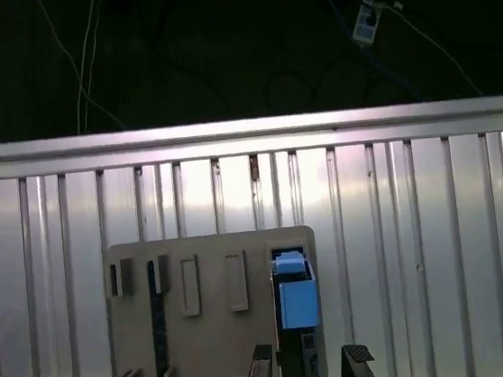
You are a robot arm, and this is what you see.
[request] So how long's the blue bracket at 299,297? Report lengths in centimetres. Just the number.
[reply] 4.3
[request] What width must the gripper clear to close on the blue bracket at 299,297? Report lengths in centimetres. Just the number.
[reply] 2.2
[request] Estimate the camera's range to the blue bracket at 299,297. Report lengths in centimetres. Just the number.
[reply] 20.4
